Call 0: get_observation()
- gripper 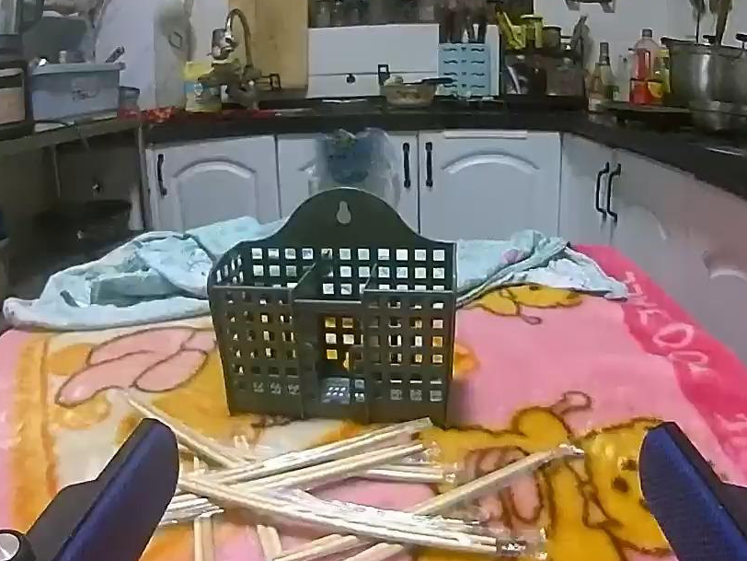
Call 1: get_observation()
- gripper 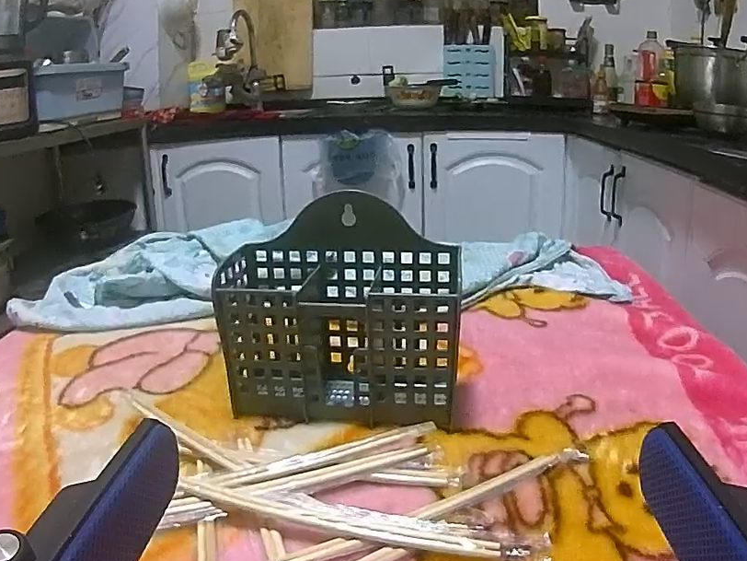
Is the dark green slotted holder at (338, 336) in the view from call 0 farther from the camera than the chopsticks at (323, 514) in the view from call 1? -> yes
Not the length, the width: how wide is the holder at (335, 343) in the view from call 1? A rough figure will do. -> 175mm
